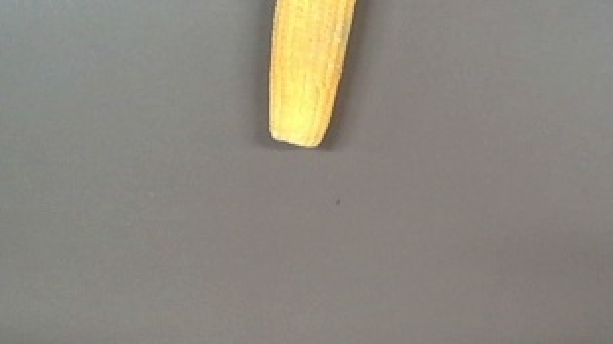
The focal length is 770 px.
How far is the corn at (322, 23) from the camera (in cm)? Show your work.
Physical span ~ 4.6 cm
Edge pixels: (276, 17), (348, 27)
Span in the image = sqrt((348 - 276)**2 + (27 - 17)**2) = 73 px
Distance from the camera = focal length * physical span / span in the image = 770 * 4.6 / 73 = 48.5 cm
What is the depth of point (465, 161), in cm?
55.2
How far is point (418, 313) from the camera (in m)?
0.582
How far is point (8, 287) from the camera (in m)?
0.569
